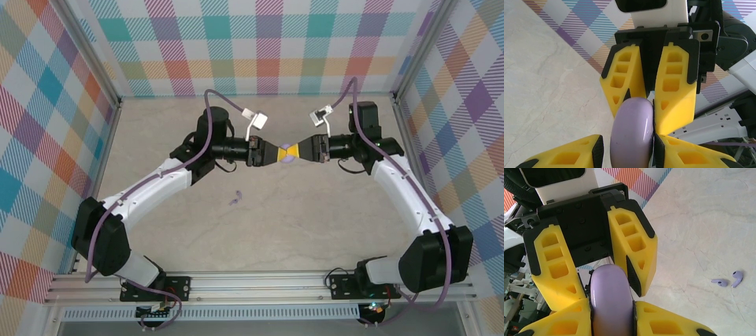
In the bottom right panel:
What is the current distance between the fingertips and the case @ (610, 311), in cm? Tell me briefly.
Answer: Straight-line range from the fingertips to the case @ (610, 311): 1.8 cm.
